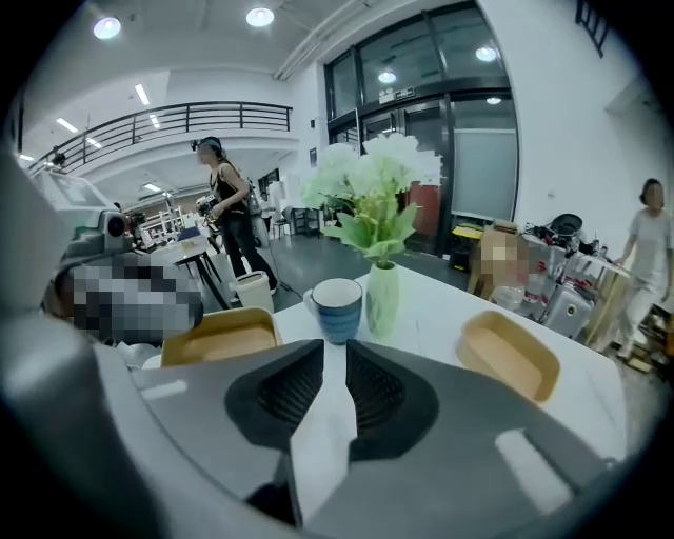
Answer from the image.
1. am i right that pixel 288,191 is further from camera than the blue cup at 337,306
Yep.
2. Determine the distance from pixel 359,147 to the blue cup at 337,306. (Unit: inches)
137.6 in.
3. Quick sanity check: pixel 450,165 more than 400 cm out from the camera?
Nope.
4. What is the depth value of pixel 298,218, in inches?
166.9 in.
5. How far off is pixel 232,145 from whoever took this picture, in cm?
276.8 cm.
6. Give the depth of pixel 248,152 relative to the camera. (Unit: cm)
326.2 cm.
